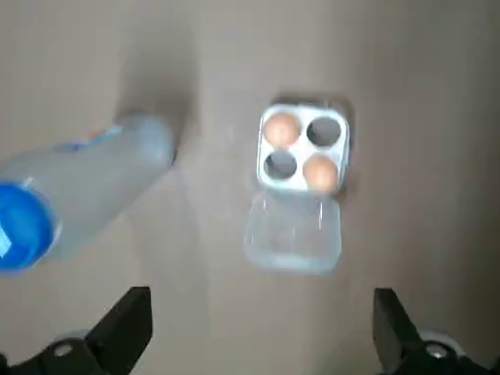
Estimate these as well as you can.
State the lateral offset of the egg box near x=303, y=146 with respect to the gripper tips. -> 2.6 centimeters to the right
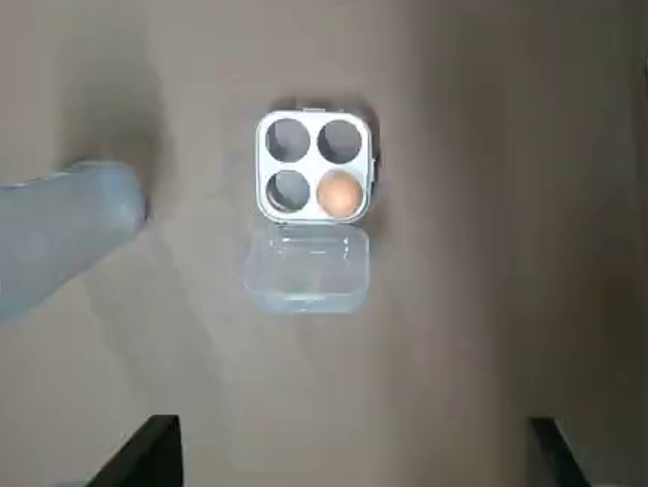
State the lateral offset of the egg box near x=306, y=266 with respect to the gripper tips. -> 6.9 centimeters to the left
